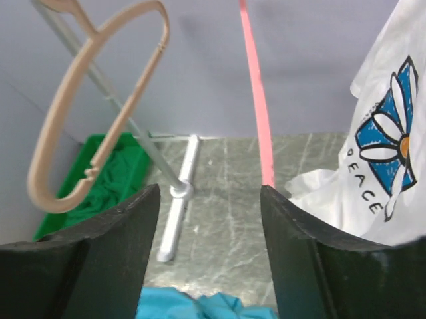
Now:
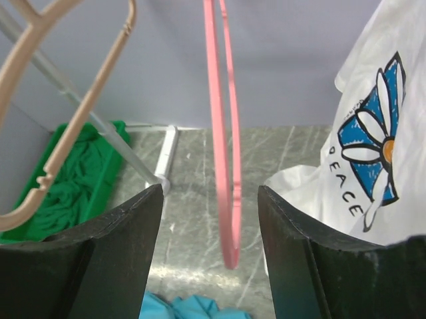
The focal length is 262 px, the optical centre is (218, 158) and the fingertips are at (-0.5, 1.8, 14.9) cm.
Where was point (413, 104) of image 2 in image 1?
[425, 98]
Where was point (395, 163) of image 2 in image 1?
[412, 152]
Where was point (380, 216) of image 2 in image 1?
[400, 202]
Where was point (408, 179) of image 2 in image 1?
[424, 163]
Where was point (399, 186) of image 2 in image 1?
[416, 170]
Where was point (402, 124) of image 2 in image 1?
[416, 116]
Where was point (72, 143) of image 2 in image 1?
[113, 143]
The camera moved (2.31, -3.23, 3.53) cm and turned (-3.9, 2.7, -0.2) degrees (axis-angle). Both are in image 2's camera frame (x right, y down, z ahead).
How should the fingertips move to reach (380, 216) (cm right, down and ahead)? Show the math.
In image 1: (400, 202)
Lens distortion: small
With the camera's turn undone = (400, 202) rotated by (3.9, -2.7, 0.2) degrees = (381, 183)
Shift in y = 183 - 216 = -33 px
Pixels from centre = 183 - 158 = 25 px
Depth = (focal length * move down - pixels from centre * move ahead) / shift = (262 * (-3.23) - 25 * 3.53) / (-33) = (-846.26 - 88.25) / (-33) = -934.51 / (-33) = 28.3 cm
Right of the camera ≈ 17.8 cm
Down from the camera ≈ 6.4 cm
Offset = (right, down, depth) - fingertips = (17.8, 6.4, 28.3) - (-0.5, 1.8, 14.9) = (18.3, 4.6, 13.4) cm
Between the fingers? no
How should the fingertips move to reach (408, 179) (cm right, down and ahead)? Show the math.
In image 1: (424, 163)
Lens distortion: small
With the camera's turn undone = (424, 163) rotated by (3.9, -2.7, 0.2) degrees = (405, 146)
Shift in y = 146 - 179 = -33 px
Pixels from centre = 146 - 158 = -12 px
Depth = (focal length * move down - pixels from centre * move ahead) / shift = (262 * (-3.23) - (-12) * 3.53) / (-33) = (-846.26 - (-42.36)) / (-33) = -803.9 / (-33) = 24.4 cm
Right of the camera ≈ 18.0 cm
Down from the camera ≈ 2.0 cm
Offset = (right, down, depth) - fingertips = (18.0, 2.0, 24.4) - (-0.5, 1.8, 14.9) = (18.5, 0.2, 9.5) cm
Between the fingers? no
